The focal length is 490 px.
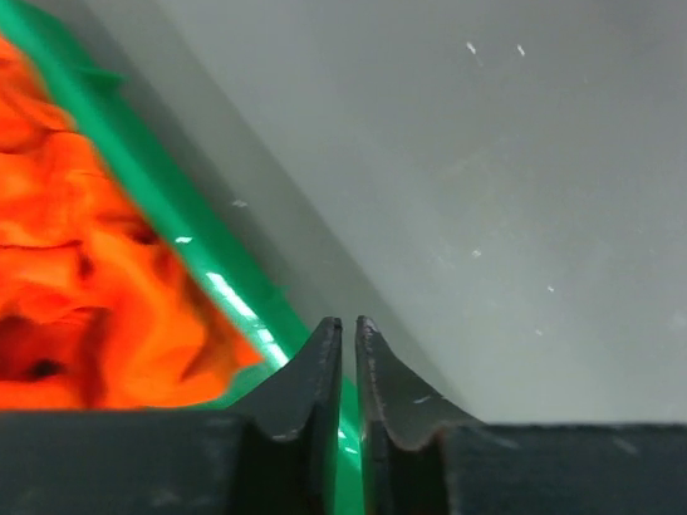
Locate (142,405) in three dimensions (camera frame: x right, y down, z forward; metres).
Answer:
(-0.088, 0.065, 0.213)

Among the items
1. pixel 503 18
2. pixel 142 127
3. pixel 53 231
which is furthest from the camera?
pixel 142 127

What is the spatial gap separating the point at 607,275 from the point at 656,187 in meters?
0.04

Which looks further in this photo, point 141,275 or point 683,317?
point 683,317

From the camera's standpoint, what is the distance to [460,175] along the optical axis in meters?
0.23

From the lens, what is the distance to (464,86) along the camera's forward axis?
0.22 meters

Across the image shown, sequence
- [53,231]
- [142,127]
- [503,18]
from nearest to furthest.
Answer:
[53,231]
[503,18]
[142,127]

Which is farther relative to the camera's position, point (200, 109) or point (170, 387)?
point (200, 109)

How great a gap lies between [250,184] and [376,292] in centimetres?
8.2

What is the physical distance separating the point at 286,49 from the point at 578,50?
0.415 ft

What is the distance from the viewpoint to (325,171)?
23.5 cm

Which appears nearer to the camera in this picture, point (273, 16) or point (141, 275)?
point (141, 275)

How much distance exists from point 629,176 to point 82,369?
10.26 inches

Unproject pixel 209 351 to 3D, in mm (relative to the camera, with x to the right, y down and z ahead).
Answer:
(-60, 42, 219)

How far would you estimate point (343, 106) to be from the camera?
0.741 ft

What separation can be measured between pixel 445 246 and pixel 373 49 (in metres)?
0.10

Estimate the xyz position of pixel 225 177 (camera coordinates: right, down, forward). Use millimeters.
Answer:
(-58, -39, 242)

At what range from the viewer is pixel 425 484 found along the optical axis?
0.04 meters

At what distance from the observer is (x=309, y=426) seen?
70 millimetres

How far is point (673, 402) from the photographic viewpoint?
0.24 m

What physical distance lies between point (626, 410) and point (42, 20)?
12.68 inches

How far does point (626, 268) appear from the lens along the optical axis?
230 millimetres

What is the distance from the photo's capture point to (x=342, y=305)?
0.25m
